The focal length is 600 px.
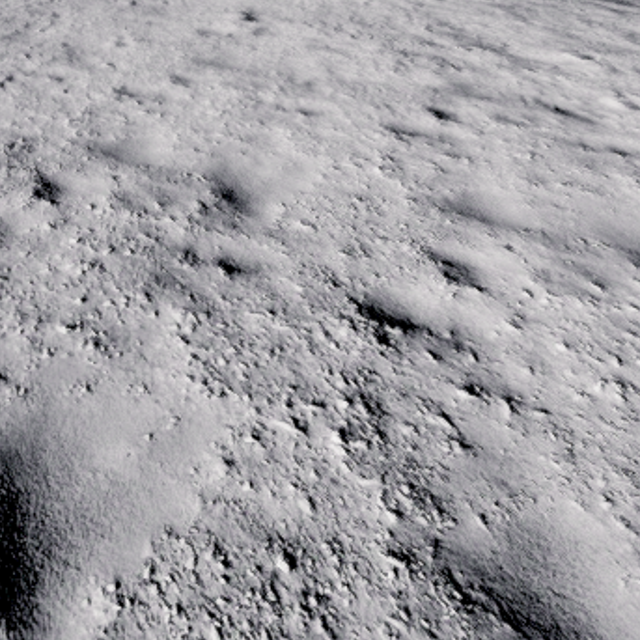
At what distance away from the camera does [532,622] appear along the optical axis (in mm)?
3306

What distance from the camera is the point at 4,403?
11.9 ft

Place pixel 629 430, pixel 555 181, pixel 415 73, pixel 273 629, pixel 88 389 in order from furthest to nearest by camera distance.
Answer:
pixel 415 73 > pixel 555 181 > pixel 629 430 > pixel 88 389 > pixel 273 629

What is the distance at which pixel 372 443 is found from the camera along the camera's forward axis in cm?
396

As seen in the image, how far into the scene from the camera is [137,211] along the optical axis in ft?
18.7

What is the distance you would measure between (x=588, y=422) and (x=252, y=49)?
9.19 metres

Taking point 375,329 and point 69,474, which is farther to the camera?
point 375,329

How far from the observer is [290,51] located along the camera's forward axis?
431 inches

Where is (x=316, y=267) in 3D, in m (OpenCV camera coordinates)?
(-0.06, -0.49, 5.41)

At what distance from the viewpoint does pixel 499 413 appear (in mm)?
4379

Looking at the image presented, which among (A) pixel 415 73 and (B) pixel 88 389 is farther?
(A) pixel 415 73

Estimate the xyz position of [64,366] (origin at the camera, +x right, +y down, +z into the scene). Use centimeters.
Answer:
(-176, 32, 395)

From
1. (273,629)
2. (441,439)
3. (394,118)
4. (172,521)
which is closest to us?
(273,629)

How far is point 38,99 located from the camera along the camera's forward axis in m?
7.77

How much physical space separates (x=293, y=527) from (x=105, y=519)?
1.00 metres

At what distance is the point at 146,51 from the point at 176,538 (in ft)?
31.4

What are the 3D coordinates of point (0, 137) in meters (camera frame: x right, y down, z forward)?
(-3.95, -2.24, 6.63)

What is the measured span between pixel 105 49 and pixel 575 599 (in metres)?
10.5

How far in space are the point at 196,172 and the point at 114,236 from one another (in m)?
1.66

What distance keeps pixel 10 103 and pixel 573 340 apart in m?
7.44

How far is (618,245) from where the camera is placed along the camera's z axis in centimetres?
639

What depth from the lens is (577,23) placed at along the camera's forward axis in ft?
46.9

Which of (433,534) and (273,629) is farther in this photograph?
(433,534)
